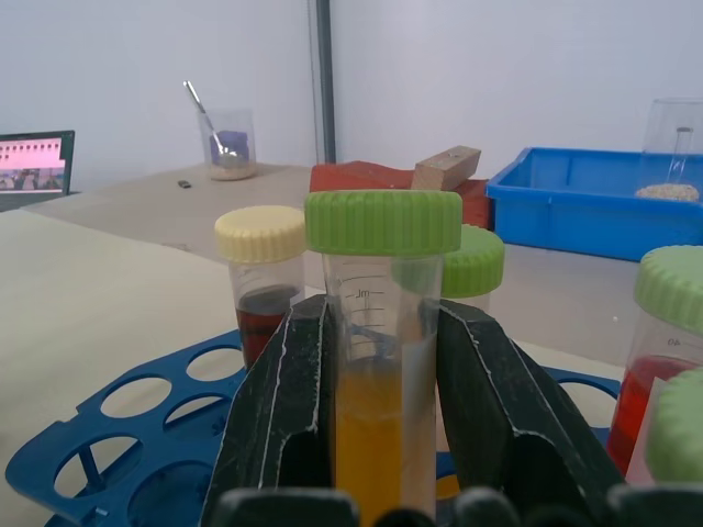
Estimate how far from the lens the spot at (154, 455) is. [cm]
15.3 centimeters
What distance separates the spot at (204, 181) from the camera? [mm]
765 millimeters
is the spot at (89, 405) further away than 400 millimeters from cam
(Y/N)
N
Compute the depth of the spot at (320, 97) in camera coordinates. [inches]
36.5 inches
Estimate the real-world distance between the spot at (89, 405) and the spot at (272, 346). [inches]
5.7 inches
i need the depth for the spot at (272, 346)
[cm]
7.3 centimeters
